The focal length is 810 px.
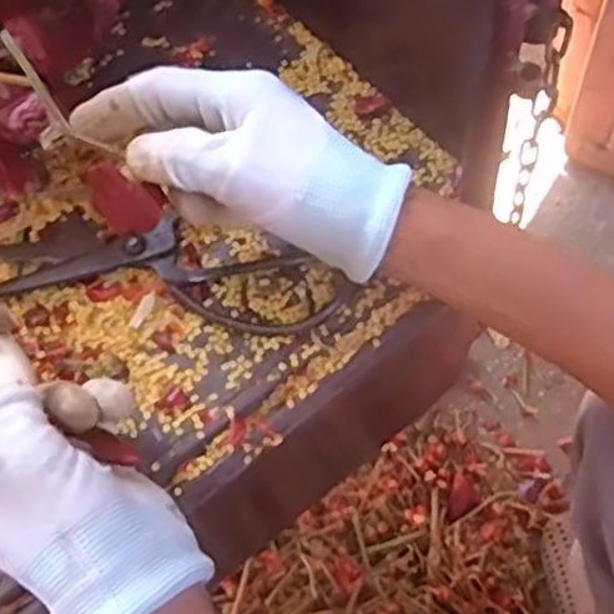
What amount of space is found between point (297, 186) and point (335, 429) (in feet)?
1.710

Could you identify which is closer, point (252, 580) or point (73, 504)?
point (73, 504)

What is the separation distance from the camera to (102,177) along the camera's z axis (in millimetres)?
366

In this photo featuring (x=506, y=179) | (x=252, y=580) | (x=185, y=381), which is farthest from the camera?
(x=506, y=179)

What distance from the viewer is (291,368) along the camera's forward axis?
0.405 meters

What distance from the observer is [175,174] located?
1.116 feet

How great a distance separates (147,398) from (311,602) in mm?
403

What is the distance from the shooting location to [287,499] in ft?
2.709

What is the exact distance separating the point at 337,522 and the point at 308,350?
1.371ft

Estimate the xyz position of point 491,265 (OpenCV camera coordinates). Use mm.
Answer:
(82, -19, 355)

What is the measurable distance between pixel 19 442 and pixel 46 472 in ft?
0.052

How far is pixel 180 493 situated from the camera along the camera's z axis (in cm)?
39.1

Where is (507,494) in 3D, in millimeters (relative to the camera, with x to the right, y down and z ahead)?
(201, 188, 804)

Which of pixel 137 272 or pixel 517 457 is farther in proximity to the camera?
pixel 517 457

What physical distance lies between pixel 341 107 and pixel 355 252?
0.151 m

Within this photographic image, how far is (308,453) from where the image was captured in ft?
2.715

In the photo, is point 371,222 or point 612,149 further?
point 612,149

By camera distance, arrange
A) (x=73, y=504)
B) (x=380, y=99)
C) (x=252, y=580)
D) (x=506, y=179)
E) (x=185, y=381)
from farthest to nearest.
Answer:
(x=506, y=179) → (x=252, y=580) → (x=380, y=99) → (x=185, y=381) → (x=73, y=504)

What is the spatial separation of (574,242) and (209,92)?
661 mm

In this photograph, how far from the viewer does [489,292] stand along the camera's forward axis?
0.359m

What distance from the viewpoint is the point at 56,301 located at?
1.416 feet

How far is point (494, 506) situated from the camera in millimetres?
800

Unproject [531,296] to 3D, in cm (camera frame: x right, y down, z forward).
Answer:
(10.1, -0.5, 35.8)
